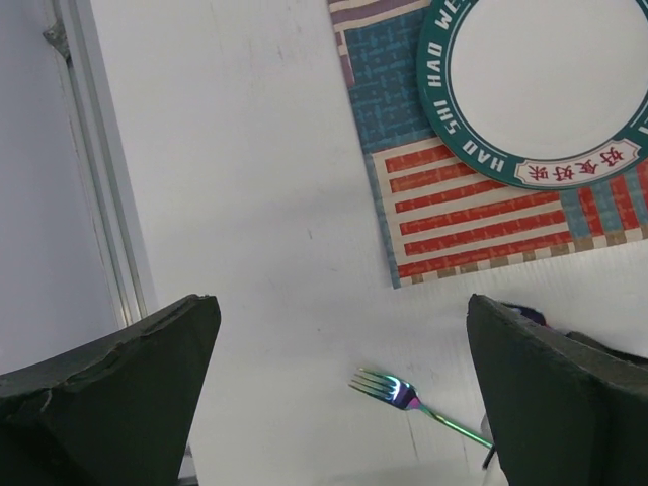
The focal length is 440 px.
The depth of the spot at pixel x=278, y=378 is 39.5 centimetres.
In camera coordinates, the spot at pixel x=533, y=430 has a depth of 9.4 centimetres.
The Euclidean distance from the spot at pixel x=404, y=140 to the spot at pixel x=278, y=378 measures 23.5 centimetres.
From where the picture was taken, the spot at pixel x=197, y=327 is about 13.2 centimetres away.
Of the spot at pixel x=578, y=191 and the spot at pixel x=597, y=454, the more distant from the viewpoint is the spot at pixel x=578, y=191.
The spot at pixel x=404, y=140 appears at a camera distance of 36.2 centimetres.
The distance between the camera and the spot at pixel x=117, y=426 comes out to 8.7 centimetres.
